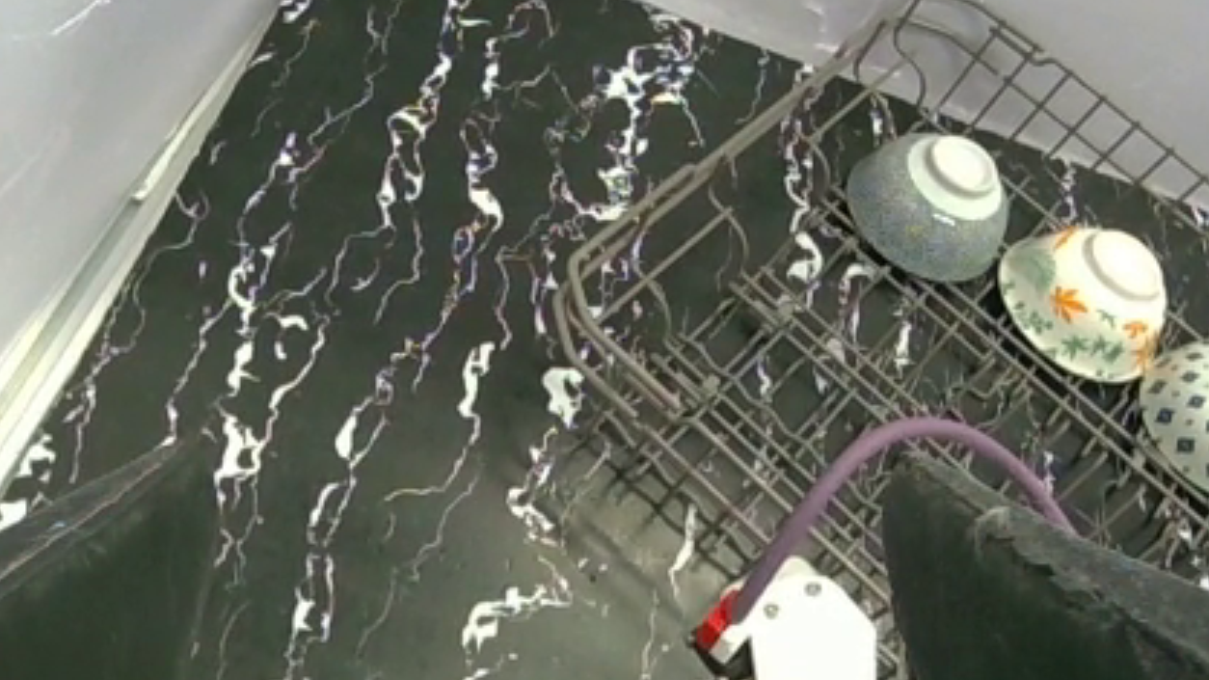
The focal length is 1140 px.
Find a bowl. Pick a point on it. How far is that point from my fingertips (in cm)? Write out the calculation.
Where the fingertips would meet: pixel (546, 471), depth ≈ 14.9 cm
Bowl: pixel (1086, 290), depth ≈ 73.8 cm
Forward = object depth - fingertip depth = 73.8 - 14.9 = 58.9 cm
Right of the fingertips ≈ 34.6 cm
Down from the fingertips ≈ -4.3 cm
Distance = sqrt(forward^2 + right^2 + down^2) = sqrt(58.9^2 + 34.6^2 + (-4.3)^2) = 68.4 cm
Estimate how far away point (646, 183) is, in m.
0.766
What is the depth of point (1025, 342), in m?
0.767
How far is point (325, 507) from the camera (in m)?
0.597
